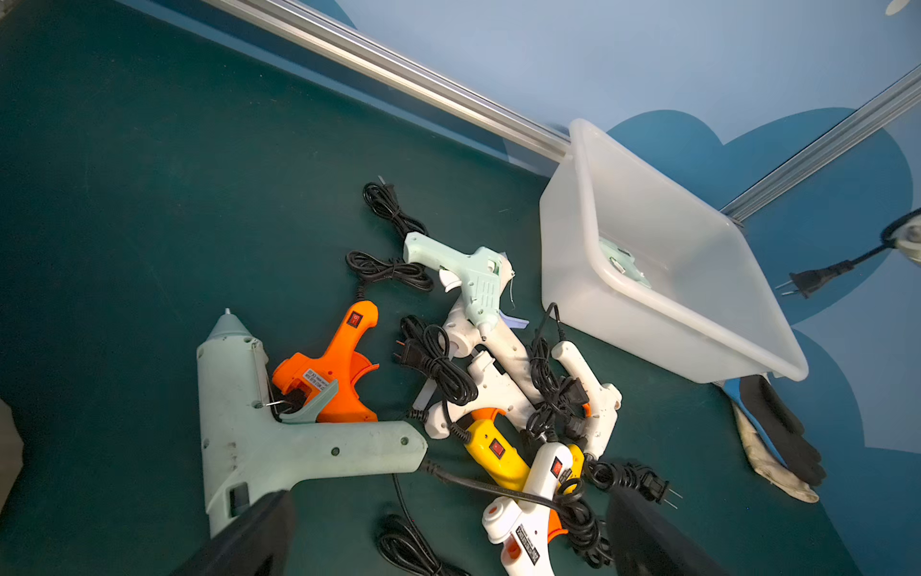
To center on the large mint gun at pixel (240, 429), the arm must translate left.
